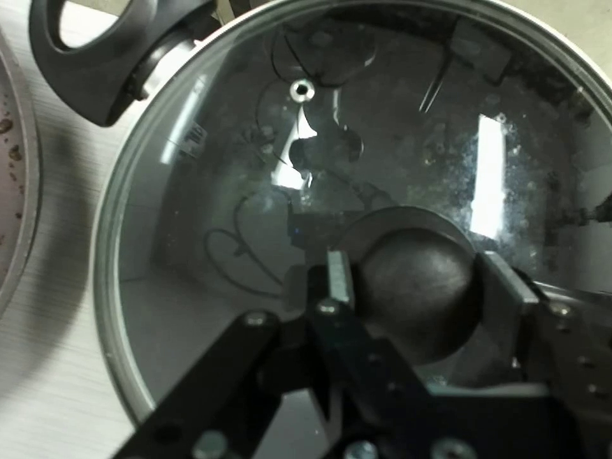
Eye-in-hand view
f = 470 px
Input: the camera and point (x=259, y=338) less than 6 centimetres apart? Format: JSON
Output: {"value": false}
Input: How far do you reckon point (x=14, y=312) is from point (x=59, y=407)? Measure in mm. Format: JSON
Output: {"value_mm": 69}
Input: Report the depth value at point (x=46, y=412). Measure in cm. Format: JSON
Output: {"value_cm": 31.6}
